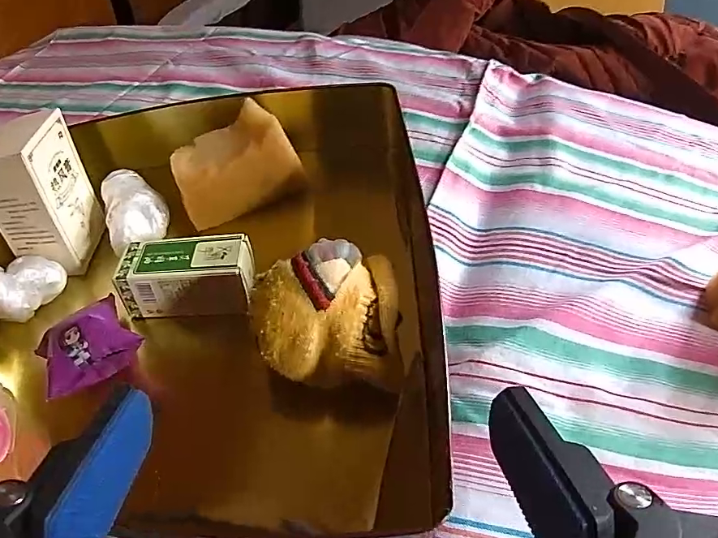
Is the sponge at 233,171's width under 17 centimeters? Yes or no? yes
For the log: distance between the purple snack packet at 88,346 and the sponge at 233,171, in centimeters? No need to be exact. 13 centimeters
